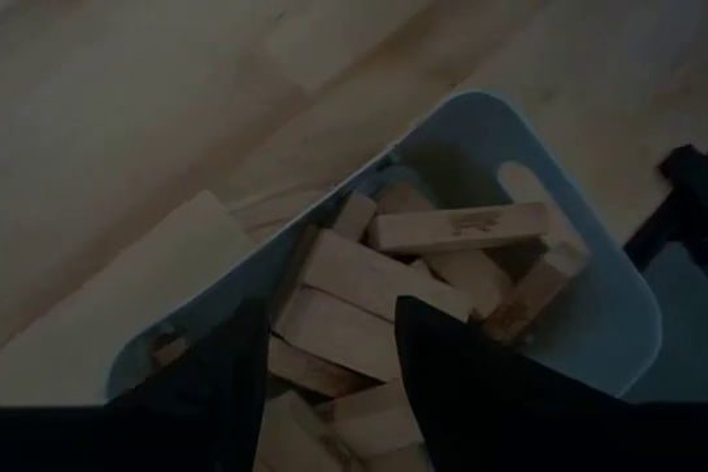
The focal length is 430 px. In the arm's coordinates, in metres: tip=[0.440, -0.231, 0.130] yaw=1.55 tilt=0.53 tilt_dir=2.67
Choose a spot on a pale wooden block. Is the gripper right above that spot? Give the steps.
Pale wooden block: pixel (349, 270)
Spot straight below the gripper: (275, 306)
Gap right in the picture ≈ 0.030 m
Gap up in the picture ≈ 0.015 m
Picture right, in the arm's axes = (cos(yaw), sin(yaw)) = (cos(1.55), sin(1.55)) = (0.021, 1.000)
Picture up, in the arm's axes = (-sin(yaw), cos(yaw)) = (-1.000, 0.021)
Move = gap right · picture right + gap up · picture up = 0.030 · (0.021, 1.000) + 0.015 · (-1.000, 0.021) = (-0.014, 0.030) m
New position = tip + move = (0.440, -0.231) + (-0.014, 0.030) = (0.426, -0.201) m
Length of the move = √((-0.014)² + 0.030²) = 0.033 m
Lined up (within 0.02 m)? 0.033 ≥ 0.02, so no
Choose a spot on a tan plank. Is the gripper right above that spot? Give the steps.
Tan plank: pixel (485, 227)
Spot straight below the gripper: (275, 306)
Gap right in the picture ≈ 0.088 m
Gap up in the picture ≈ 0.034 m
Picture right, in the arm's axes = (cos(yaw), sin(yaw)) = (cos(1.55), sin(1.55)) = (0.021, 1.000)
Picture up, in the arm's axes = (-sin(yaw), cos(yaw)) = (-1.000, 0.021)
Move = gap right · picture right + gap up · picture up = 0.088 · (0.021, 1.000) + 0.034 · (-1.000, 0.021) = (-0.032, 0.089) m
New position = tip + move = (0.440, -0.231) + (-0.032, 0.089) = (0.408, -0.142) m
Length of the move = √((-0.032)² + 0.089²) = 0.095 m
Lined up (within 0.02 m)? 0.095 ≥ 0.02, so no
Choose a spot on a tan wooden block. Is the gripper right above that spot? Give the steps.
Tan wooden block: pixel (561, 262)
Spot straight below the gripper: (275, 306)
Gap right in the picture ≈ 0.122 m
Gap up in the picture ≈ 0.019 m
Picture right, in the arm's axes = (cos(yaw), sin(yaw)) = (cos(1.55), sin(1.55)) = (0.021, 1.000)
Picture up, in the arm's axes = (-sin(yaw), cos(yaw)) = (-1.000, 0.021)
Move = gap right · picture right + gap up · picture up = 0.122 · (0.021, 1.000) + 0.019 · (-1.000, 0.021) = (-0.016, 0.122) m
New position = tip + move = (0.440, -0.231) + (-0.016, 0.122) = (0.424, -0.109) m
Length of the move = √((-0.016)² + 0.122²) = 0.123 m
Lined up (within 0.02 m)? 0.123 ≥ 0.02, so no
